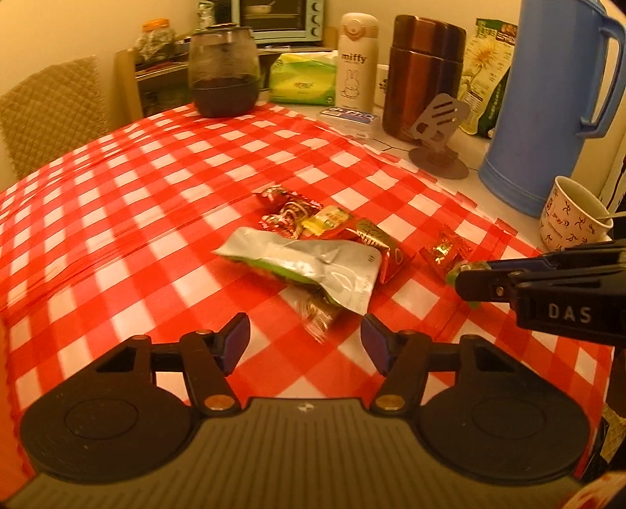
1. How far is pixel 413,257 from me, looking through this camera? (Unit: cm)
Approx. 21.9 cm
2. Taking 9 cm as the threshold, is pixel 309,367 beyond it from the camera? Return a boolean.
True
3. Please tell me whether pixel 140,253 or pixel 387,268 is farther from the camera.
Pixel 140,253
4. Is pixel 153,49 in front of pixel 285,364, as seen from the camera? Return a boolean.
False
5. Is the gap between the camera and pixel 278,106 smaller than 100 cm? Return a boolean.
True
